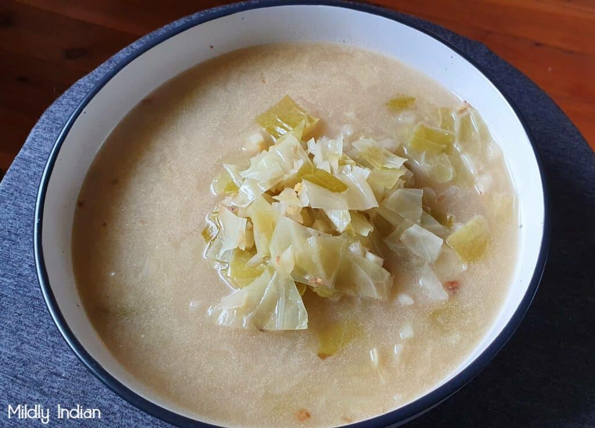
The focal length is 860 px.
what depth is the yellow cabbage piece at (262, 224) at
29.9 centimeters
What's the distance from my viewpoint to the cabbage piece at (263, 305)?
29.2 centimeters
